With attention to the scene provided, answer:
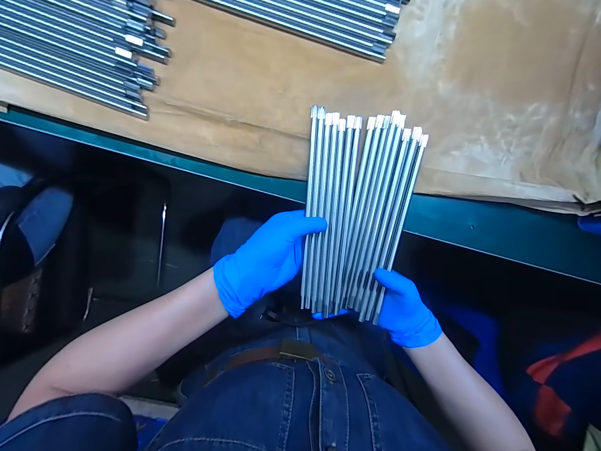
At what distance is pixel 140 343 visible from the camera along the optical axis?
0.856 ft

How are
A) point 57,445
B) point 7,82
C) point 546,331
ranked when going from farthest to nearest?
point 546,331 → point 7,82 → point 57,445

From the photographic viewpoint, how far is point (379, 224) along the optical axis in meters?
0.308

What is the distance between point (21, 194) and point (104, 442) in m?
0.473

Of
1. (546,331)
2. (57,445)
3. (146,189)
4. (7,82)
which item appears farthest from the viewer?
(146,189)

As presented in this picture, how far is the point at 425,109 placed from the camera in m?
0.302

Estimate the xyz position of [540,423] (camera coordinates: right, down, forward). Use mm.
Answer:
(488, 404, 523)

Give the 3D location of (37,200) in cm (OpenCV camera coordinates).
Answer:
(-50.3, -4.7, 49.1)

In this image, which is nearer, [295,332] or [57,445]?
[57,445]

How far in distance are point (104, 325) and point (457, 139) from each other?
1.477 ft

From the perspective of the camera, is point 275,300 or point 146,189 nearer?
point 275,300

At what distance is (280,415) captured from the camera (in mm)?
214

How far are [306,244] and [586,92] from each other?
15.29 inches

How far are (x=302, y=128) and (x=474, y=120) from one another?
0.686 feet

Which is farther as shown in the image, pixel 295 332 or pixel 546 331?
pixel 546 331

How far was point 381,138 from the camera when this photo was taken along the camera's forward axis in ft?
0.967

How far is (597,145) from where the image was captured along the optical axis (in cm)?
31.9

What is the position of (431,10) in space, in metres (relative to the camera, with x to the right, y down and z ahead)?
(0.152, -0.249, 0.298)

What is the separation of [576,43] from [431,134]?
8.31 inches

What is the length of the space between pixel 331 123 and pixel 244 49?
0.127 meters

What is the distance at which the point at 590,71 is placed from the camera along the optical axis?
0.314 metres

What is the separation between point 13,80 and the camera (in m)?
0.268

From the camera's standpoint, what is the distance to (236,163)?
0.972 feet
